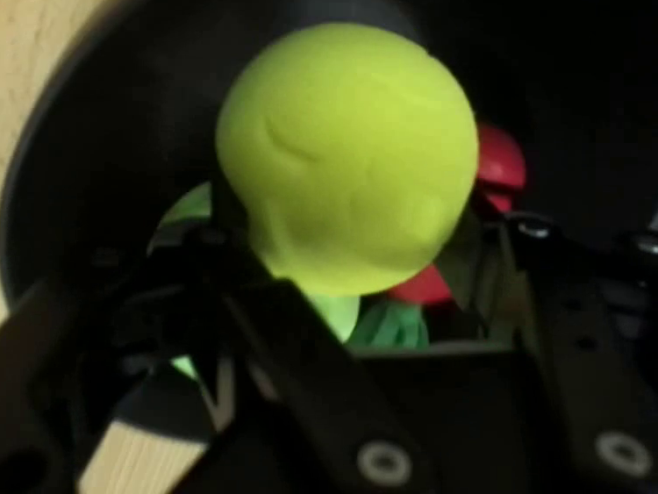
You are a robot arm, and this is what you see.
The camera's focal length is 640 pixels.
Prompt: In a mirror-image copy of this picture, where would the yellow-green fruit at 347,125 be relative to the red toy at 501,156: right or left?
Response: Right

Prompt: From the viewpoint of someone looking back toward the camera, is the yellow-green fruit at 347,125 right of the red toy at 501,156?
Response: Yes

